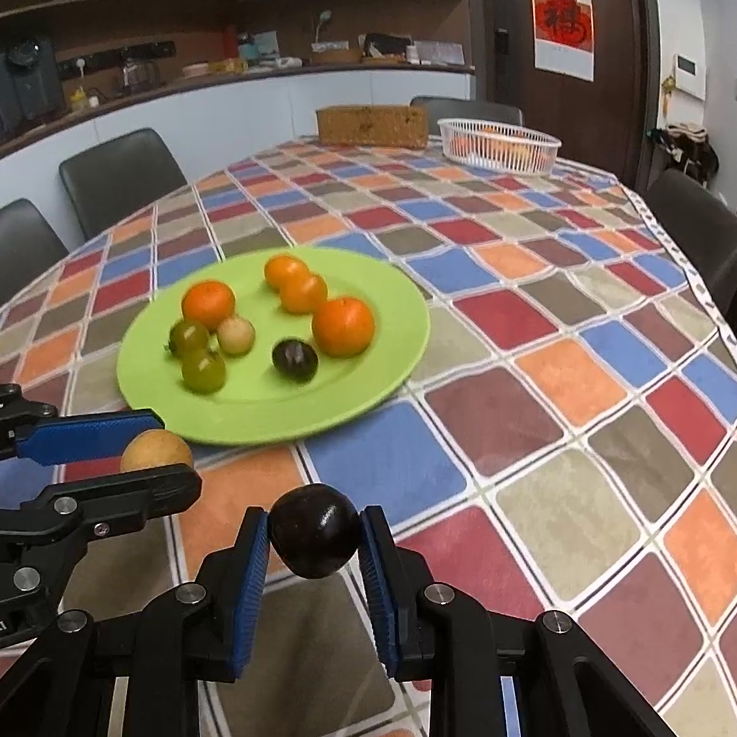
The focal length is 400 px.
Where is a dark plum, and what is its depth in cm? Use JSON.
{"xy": [314, 532], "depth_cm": 11.2}
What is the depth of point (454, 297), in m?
0.301
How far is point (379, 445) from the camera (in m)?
0.210
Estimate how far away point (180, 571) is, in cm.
17.1
